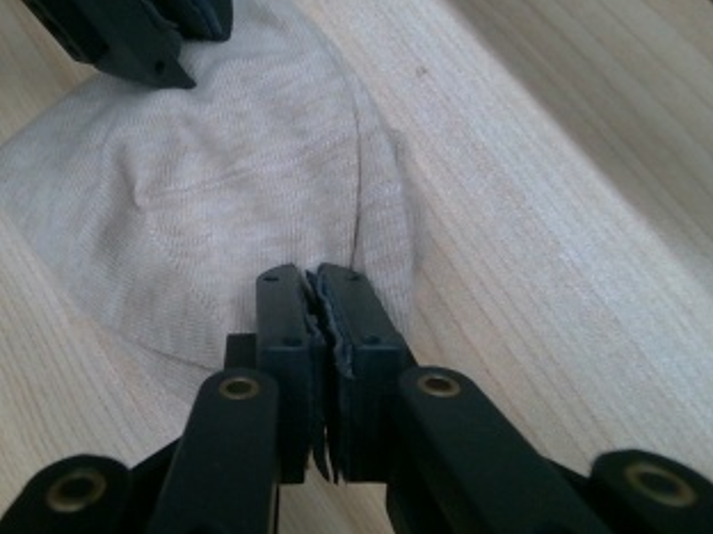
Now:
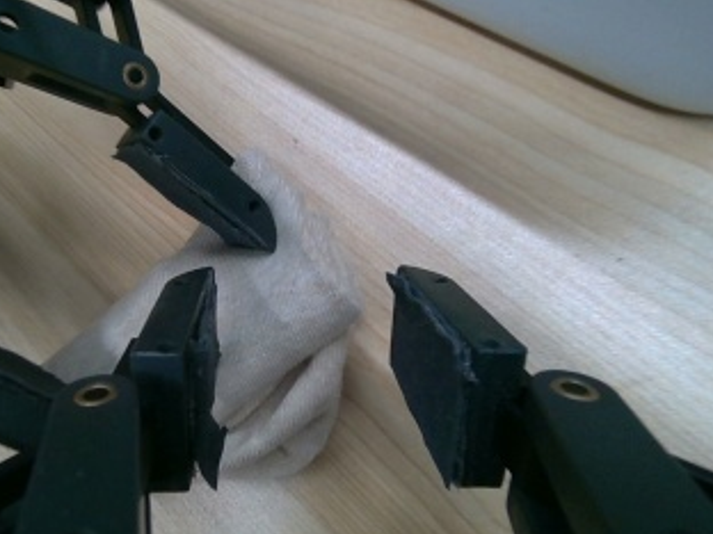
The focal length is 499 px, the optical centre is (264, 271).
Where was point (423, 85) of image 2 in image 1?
[604, 40]
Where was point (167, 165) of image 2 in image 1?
moved
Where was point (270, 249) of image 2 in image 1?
moved
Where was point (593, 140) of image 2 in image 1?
out of view
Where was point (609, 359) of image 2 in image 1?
out of view
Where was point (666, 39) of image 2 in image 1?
out of view
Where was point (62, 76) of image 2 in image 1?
moved
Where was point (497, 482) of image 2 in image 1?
on the gripper
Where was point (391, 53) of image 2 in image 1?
out of view
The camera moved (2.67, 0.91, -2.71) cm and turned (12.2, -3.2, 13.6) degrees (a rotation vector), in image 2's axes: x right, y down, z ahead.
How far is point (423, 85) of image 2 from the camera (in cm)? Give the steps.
Same point in image 1: (604, 40)
Lens distortion: small
With the camera's turn undone = (604, 40) rotated by (-12.2, 3.2, -13.6) degrees = (565, 82)
Parallax in x = 565 − 423 = 142 px
Pixels from centre = 565 − 264 = 301 px
Depth = (focal length × move right − pixels from centre × move ahead) / parallax = (499 × 2.67 − 301 × (-2.71)) / 142 = (1332.33 − (-815.71)) / 142 = 2148.04 / 142 = 15.1 cm
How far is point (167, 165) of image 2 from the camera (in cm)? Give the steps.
Same point in image 1: it moved, so can't triangulate
Depth by eye ≈ 10.7 cm
